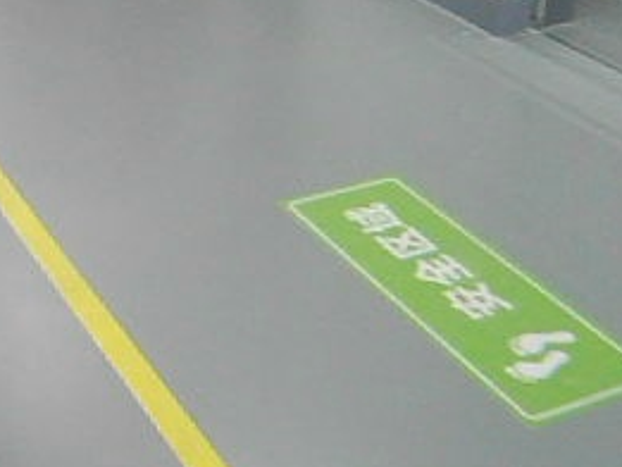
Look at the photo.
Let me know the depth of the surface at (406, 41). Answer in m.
The depth is 3.040m.
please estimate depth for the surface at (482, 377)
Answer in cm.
The depth is 181.7cm.
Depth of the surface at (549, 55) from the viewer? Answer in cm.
Around 301.4cm.
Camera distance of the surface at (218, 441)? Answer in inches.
Roughly 64.6in.
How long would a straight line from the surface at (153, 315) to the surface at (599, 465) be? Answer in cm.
~72.3cm
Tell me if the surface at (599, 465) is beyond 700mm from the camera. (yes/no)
yes
